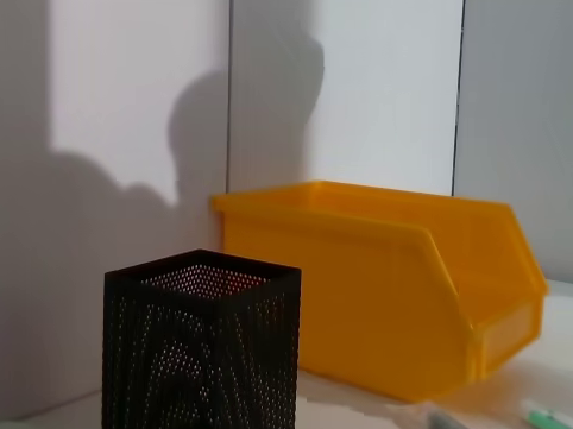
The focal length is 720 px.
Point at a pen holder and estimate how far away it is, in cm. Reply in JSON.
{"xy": [203, 322], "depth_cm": 32.4}
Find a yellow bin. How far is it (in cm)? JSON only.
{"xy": [424, 289], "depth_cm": 44.7}
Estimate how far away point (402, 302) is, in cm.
45.8
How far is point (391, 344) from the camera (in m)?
0.469
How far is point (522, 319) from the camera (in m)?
0.509
